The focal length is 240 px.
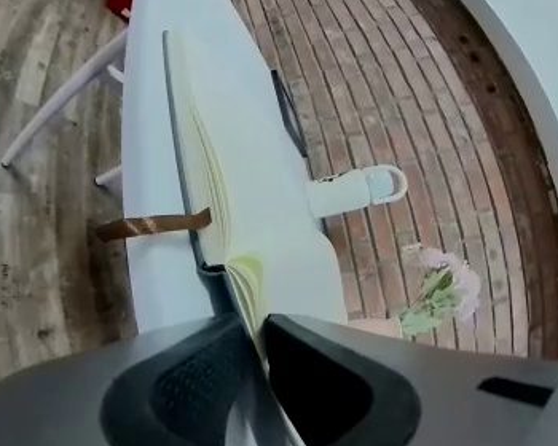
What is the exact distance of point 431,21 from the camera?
22.91 inches

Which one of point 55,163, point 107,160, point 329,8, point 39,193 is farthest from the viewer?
point 107,160

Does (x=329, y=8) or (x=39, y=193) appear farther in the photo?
(x=329, y=8)

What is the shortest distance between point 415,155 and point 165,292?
704 mm

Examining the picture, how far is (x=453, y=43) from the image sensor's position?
0.57 meters

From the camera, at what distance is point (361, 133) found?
2.140ft

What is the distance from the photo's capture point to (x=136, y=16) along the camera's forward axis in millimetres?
100

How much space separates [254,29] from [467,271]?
102.2cm

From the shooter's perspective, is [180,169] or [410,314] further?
[410,314]

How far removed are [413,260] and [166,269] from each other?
1.475 feet

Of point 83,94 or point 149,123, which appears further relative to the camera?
point 83,94

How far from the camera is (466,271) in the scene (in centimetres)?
39.0

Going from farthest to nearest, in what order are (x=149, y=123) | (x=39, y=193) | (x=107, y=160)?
(x=107, y=160), (x=39, y=193), (x=149, y=123)

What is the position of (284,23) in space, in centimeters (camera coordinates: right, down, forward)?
(3.3, -74.6, 72.3)

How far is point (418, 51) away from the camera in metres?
0.60

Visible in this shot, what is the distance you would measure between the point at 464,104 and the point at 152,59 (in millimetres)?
818

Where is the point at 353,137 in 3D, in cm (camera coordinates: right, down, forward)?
(21.8, -24.4, 65.8)

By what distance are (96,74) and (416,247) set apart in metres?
0.69

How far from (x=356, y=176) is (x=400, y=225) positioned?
237 millimetres

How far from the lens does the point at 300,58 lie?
70.4 centimetres

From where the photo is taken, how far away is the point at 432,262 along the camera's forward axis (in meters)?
0.40

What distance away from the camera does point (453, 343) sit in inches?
22.47

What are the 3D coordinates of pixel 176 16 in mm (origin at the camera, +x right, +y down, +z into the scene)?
(-73, -148, 127)
